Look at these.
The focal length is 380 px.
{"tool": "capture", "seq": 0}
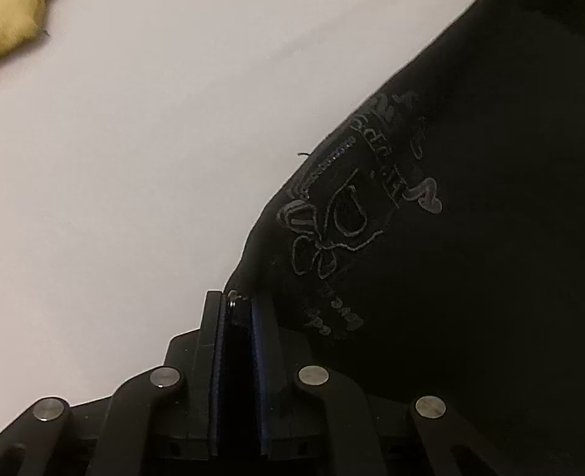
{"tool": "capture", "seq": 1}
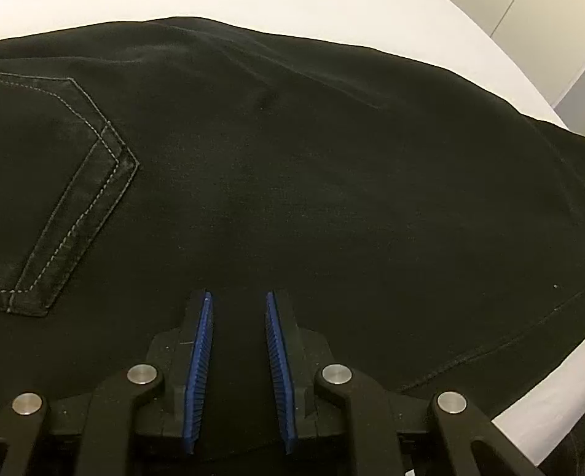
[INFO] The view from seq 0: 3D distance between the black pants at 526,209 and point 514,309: 0.05 metres.
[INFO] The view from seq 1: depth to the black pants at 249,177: 0.16 metres.
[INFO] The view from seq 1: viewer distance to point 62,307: 0.11 metres.
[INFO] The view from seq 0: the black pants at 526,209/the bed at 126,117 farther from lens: The bed.
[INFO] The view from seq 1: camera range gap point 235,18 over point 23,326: 0.17 metres.
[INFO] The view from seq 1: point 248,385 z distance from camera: 0.12 metres.
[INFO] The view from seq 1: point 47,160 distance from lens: 0.13 metres.
